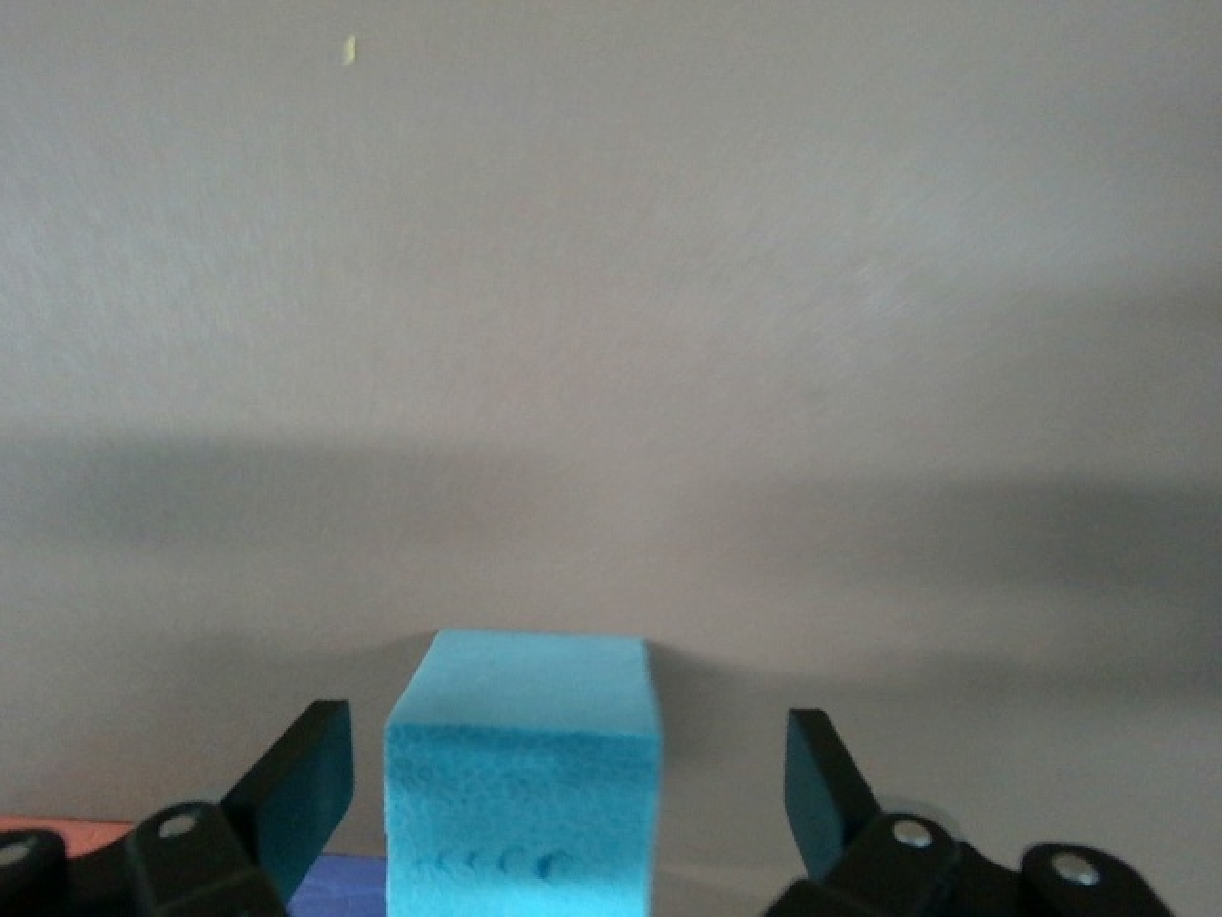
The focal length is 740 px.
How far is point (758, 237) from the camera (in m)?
0.201
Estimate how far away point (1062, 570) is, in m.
0.212
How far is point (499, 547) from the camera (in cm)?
20.9
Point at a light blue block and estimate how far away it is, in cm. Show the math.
Position in the image: (524, 736)
Edge pixels: (386, 773), (659, 773)
Size in pixels = 659 - 386 = 273 px
Real size ≈ 5.3 cm
Distance from the camera = focal length · real size / size in pixels = 740 · 5.3 / 273 = 14.4 cm
